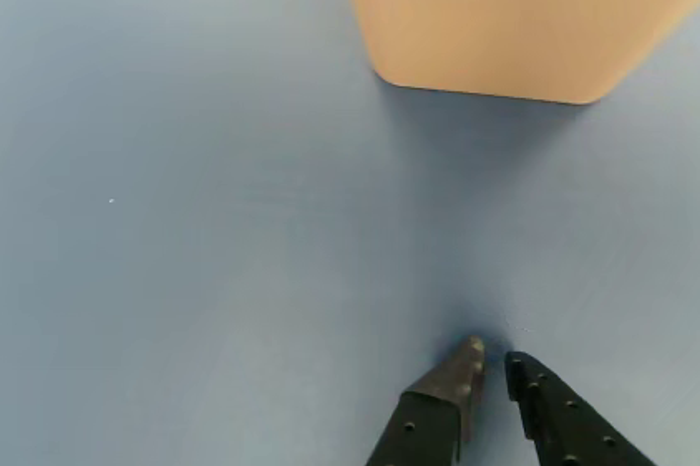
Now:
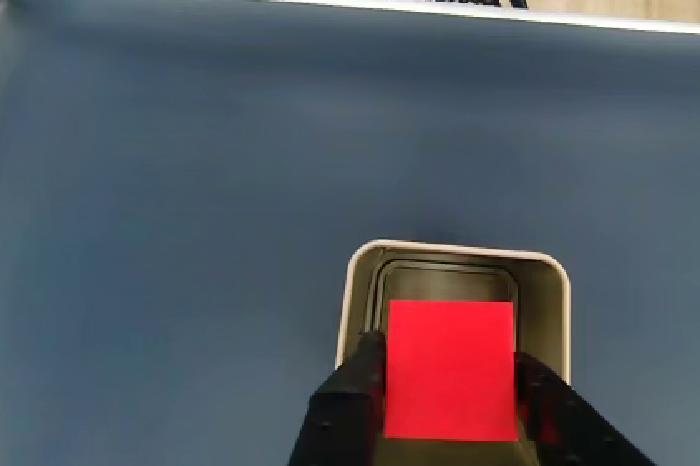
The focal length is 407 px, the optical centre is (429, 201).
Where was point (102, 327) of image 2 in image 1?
out of view
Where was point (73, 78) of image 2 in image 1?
out of view
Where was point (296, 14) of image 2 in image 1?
out of view
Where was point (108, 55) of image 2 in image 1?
out of view
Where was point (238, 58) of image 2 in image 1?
out of view
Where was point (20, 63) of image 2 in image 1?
out of view
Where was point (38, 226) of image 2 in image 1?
out of view
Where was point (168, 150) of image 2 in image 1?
out of view
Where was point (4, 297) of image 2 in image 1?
out of view
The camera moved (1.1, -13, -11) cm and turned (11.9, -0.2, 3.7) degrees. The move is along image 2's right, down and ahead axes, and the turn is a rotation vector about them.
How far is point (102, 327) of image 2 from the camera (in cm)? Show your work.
In image 1: out of view, so can't triangulate
Estimated depth ≈ 21.7 cm
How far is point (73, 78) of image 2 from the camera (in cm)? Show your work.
In image 1: out of view, so can't triangulate
Estimated depth ≈ 23.4 cm
